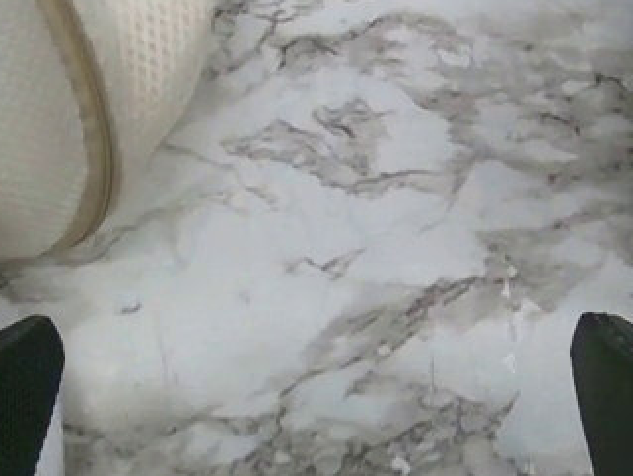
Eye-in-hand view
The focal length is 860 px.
range offset pixel (235,0) behind pixel (66,188): 91 millimeters.
camera depth of pixel (113,403): 343 millimeters.
which farther pixel (458,279) or pixel (164,79): Pixel (458,279).
pixel (290,111) distance from viewpoint: 373 millimeters.
depth of pixel (253,263): 359 millimeters.
